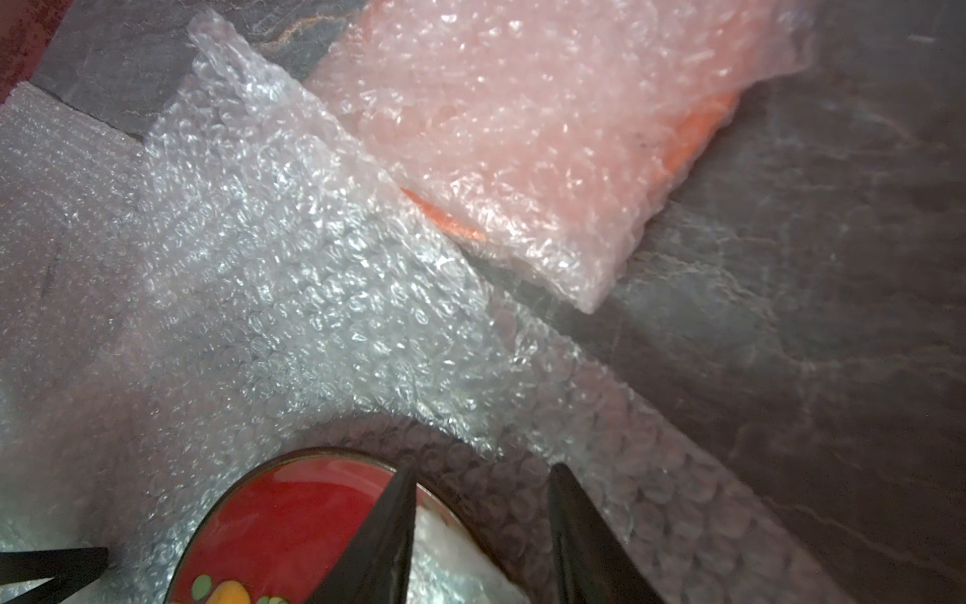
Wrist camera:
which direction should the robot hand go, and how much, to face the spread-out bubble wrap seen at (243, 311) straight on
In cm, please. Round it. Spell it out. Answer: Twelve centimetres to the left, zero centimetres up
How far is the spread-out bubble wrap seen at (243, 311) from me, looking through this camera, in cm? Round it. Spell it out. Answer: Seventeen centimetres
